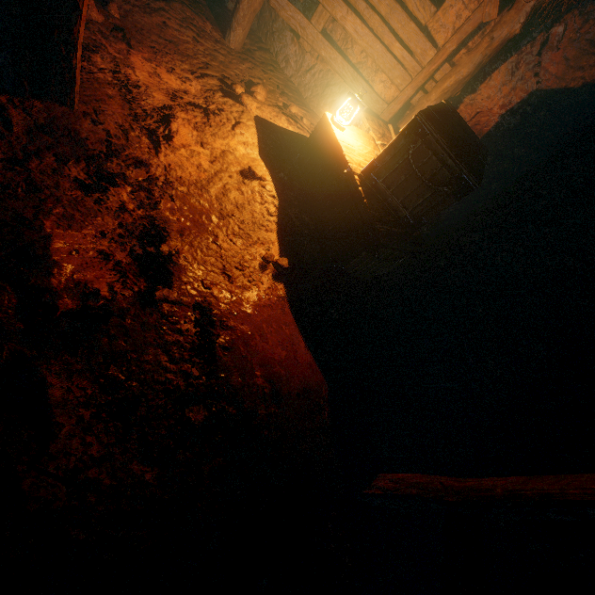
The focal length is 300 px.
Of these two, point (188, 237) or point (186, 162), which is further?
point (186, 162)

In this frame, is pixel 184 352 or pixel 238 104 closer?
pixel 184 352

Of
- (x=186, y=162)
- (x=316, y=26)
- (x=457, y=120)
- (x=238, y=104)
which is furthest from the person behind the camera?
(x=316, y=26)

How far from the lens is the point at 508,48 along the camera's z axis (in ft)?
16.1

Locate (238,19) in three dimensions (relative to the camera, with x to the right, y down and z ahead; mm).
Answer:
(-1009, -4775, 5154)

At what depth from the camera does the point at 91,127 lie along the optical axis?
2889mm

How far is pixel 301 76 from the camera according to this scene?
6.06 meters

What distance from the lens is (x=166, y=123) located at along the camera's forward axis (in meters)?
3.57

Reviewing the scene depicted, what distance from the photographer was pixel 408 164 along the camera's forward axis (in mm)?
3317

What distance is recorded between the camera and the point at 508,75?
16.7ft

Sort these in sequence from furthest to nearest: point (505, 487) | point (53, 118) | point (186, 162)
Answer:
point (186, 162)
point (53, 118)
point (505, 487)

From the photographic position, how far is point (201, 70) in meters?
4.61

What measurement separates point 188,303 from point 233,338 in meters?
0.51

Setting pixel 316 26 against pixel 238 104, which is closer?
pixel 238 104

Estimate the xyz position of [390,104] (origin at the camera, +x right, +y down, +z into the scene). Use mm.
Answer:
(1674, -3478, 5419)

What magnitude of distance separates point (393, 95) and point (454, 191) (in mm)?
3491

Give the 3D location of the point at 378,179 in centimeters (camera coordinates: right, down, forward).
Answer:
(96, -139, 353)

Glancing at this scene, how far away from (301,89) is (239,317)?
5.49 m

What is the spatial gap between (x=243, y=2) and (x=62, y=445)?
21.6 feet

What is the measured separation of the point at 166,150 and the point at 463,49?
5.08m

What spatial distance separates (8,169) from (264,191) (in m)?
2.41

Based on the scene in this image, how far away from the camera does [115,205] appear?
9.00 feet

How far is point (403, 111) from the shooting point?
5.96 metres
